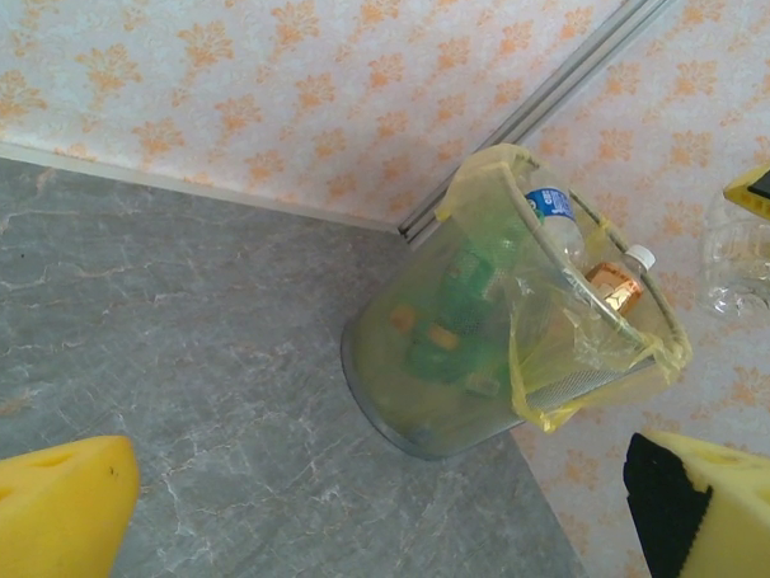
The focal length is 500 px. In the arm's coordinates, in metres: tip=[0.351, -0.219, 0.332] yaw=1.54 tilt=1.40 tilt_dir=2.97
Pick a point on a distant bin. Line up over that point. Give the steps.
Distant bin: at (503, 337)
Going straight down, the gripper lands: below the picture
Offset right in the picture ~ 0.233 m
Offset up in the picture ~ 0.258 m
Picture right, in the arm's axes = (cos(yaw), sin(yaw)) = (cos(1.54), sin(1.54)) = (0.031, 1.000)
Picture up, in the arm's axes = (-sin(yaw), cos(yaw)) = (-1.000, 0.031)
Move = offset right * picture right + offset up * picture up = 0.233 * (0.031, 1.000) + 0.258 * (-1.000, 0.031) = (-0.251, 0.241) m
New position = tip + move = (0.351, -0.219) + (-0.251, 0.241) = (0.100, 0.022) m
Length of the move = sqrt((-0.251)**2 + 0.241**2) = 0.348 m
Lined up to begin with (within 0.02 m)? 0.348 >= 0.02, so no
